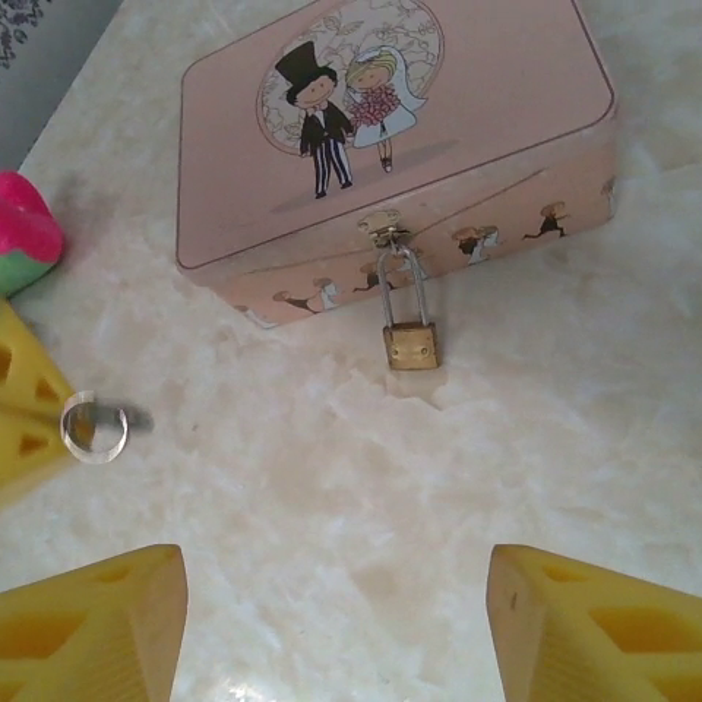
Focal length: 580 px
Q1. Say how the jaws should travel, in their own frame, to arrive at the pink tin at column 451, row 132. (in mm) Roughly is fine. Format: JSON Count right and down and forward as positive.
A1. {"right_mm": 59, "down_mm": -49, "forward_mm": 239}

